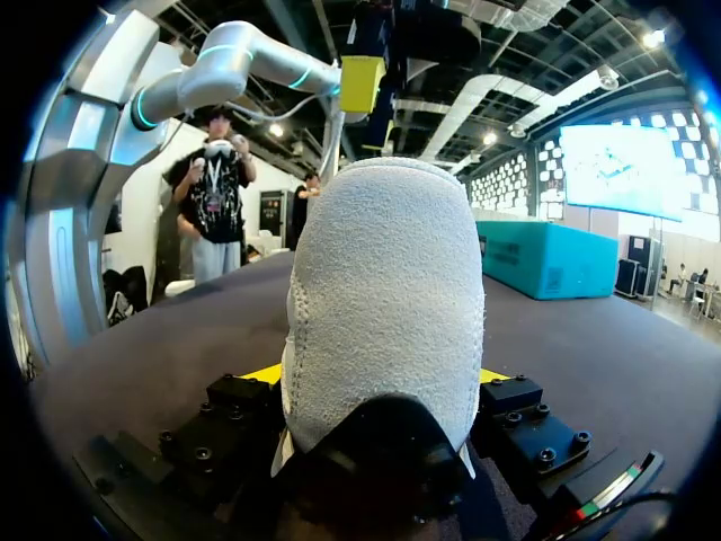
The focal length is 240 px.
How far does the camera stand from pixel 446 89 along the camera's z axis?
3874mm

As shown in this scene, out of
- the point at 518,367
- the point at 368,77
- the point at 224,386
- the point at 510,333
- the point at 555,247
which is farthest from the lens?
the point at 555,247

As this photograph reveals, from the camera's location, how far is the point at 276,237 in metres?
3.982

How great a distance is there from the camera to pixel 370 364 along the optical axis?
0.195 feet

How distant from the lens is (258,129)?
4.359m

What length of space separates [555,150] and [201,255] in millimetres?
7102

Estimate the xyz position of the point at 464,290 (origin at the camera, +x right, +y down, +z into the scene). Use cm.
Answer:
(2.6, 0.4, 6.7)

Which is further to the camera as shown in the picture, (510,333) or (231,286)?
(231,286)

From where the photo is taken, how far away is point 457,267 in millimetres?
67

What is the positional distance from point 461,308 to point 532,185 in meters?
7.147

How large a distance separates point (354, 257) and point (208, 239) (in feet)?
4.803

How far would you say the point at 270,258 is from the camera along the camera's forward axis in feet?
2.317

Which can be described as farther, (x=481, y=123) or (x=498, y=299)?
(x=481, y=123)

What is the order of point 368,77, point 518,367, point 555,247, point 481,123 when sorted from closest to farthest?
point 368,77 < point 518,367 < point 555,247 < point 481,123

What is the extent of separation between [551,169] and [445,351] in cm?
687.9

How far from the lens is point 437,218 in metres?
0.068

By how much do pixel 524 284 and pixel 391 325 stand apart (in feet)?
1.437

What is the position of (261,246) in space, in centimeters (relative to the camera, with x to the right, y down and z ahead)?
(-199.9, -53.8, 380.4)

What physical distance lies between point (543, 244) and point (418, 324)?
40.4 centimetres

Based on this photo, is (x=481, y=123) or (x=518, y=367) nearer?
(x=518, y=367)

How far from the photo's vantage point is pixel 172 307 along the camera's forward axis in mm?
252

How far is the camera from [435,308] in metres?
0.063

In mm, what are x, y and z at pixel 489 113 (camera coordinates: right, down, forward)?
(2864, -4133, 4440)
